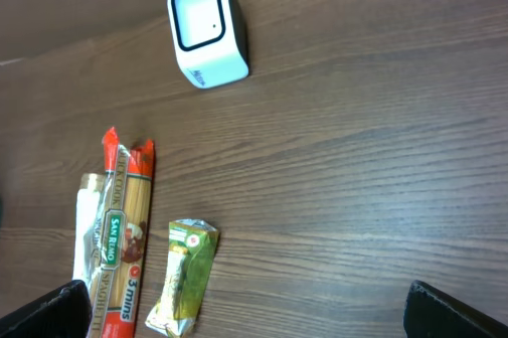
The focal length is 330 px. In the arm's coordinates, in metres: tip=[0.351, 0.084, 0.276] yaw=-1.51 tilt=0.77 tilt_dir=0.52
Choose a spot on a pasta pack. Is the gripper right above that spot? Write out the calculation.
Pasta pack: pixel (113, 201)
Spot straight below the gripper: (351, 271)
Gap right in the picture ≈ -0.301 m
Gap up in the picture ≈ 0.087 m
Picture right, in the arm's axes = (cos(yaw), sin(yaw)) = (cos(-1.51), sin(-1.51)) = (0.061, -0.998)
Picture up, in the arm's axes = (-sin(yaw), cos(yaw)) = (0.998, 0.061)
Move = gap right × picture right + gap up × picture up = -0.301 × (0.061, -0.998) + 0.087 × (0.998, 0.061) = (0.068, 0.306) m
Target = tip + move = (0.351, 0.084) + (0.068, 0.306) = (0.419, 0.390) m
Length of the move = √(0.068² + 0.306²) = 0.313 m
Lined up (within 0.02 m)? 0.313 ≥ 0.02, so no
